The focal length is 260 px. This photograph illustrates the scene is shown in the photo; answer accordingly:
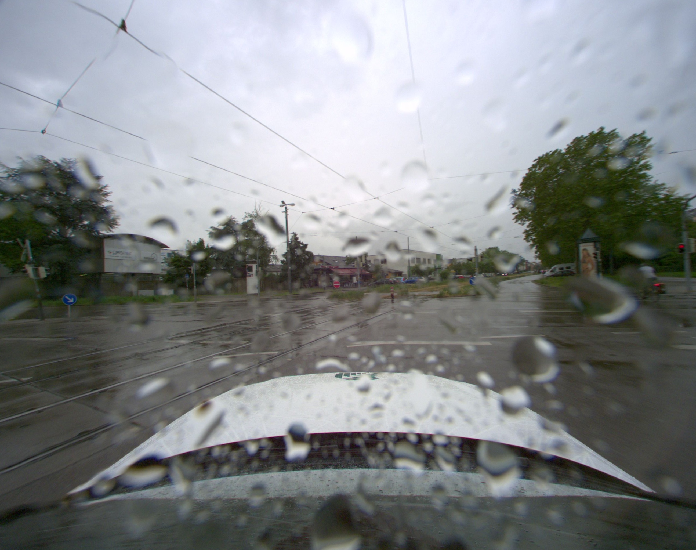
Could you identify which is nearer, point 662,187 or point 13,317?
point 13,317

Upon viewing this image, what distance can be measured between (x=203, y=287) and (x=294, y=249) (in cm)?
1469

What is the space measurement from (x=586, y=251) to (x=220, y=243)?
219 feet

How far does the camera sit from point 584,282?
24181 mm

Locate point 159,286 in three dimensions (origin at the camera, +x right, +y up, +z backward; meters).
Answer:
(-27.77, -1.79, -37.38)

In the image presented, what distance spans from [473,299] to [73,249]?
5122 centimetres

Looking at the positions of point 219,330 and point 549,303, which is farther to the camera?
point 549,303

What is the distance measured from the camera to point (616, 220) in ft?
78.6

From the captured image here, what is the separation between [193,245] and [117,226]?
1162cm

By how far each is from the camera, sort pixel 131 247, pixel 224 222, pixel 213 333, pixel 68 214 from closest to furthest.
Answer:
1. pixel 213 333
2. pixel 68 214
3. pixel 131 247
4. pixel 224 222

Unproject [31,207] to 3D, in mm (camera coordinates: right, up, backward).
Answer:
(-36985, 7491, -29921)

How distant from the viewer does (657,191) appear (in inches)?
905

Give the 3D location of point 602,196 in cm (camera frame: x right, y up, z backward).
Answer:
(2435, 742, -2540)

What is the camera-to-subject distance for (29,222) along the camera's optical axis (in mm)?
27279

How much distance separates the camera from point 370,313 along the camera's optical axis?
10.9 metres

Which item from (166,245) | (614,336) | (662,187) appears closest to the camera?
(614,336)

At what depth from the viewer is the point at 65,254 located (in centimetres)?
3403

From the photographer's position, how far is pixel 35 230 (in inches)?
1016

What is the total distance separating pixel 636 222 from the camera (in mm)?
28326

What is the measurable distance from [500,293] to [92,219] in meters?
47.1

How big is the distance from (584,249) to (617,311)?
67.9 ft

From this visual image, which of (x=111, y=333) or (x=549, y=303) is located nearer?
(x=111, y=333)

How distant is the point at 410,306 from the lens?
12717mm
